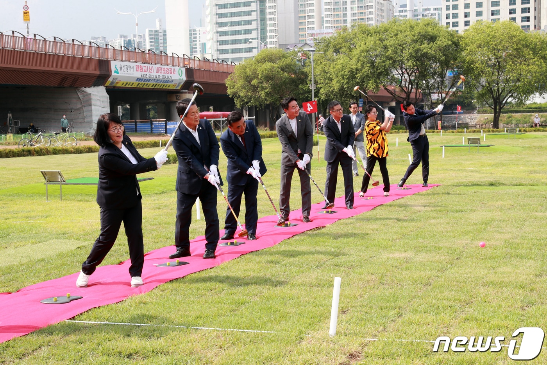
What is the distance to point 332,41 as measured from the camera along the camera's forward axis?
60906 millimetres

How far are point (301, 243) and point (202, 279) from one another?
1981 millimetres

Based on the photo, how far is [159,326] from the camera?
183 inches

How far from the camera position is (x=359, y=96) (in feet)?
193

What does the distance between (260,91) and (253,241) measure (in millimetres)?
52237

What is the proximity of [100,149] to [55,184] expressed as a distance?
868cm

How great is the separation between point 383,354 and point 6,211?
10.0m

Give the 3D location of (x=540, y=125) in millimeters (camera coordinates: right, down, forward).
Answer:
(26479, -5609, 56844)

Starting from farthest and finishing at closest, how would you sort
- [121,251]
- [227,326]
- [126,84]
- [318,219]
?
[126,84] → [318,219] → [121,251] → [227,326]

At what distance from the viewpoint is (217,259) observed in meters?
6.93

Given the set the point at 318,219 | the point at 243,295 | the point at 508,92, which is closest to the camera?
the point at 243,295

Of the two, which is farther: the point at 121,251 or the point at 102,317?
the point at 121,251

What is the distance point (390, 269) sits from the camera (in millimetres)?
6129

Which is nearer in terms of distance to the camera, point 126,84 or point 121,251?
point 121,251

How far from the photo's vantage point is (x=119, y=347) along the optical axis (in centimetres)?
422

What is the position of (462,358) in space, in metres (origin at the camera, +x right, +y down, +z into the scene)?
(1.27, 1.18, 3.87)

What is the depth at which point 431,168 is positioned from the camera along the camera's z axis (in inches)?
726

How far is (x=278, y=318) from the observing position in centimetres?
475

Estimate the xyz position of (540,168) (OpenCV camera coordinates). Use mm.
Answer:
(8217, -432, 17641)

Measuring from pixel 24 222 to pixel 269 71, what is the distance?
165 ft

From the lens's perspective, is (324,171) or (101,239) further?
(324,171)

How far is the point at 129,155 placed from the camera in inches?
231

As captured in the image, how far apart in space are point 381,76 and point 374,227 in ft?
157
